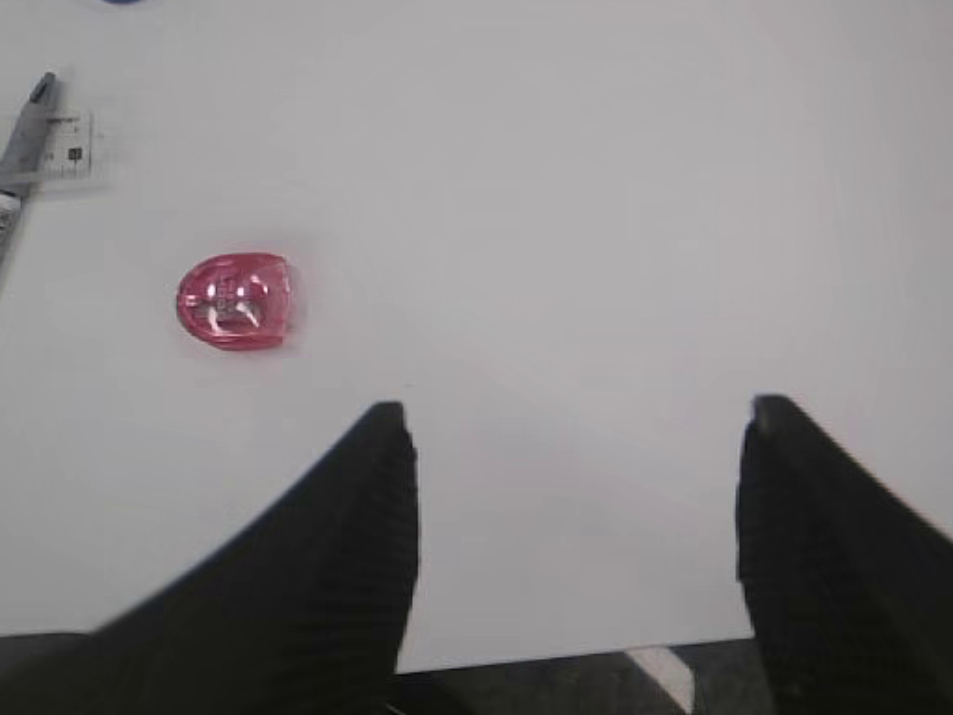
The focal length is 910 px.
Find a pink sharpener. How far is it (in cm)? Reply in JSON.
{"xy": [236, 303], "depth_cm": 35.5}
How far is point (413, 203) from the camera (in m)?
0.39
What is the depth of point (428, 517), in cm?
35.4
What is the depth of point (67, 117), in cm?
37.4
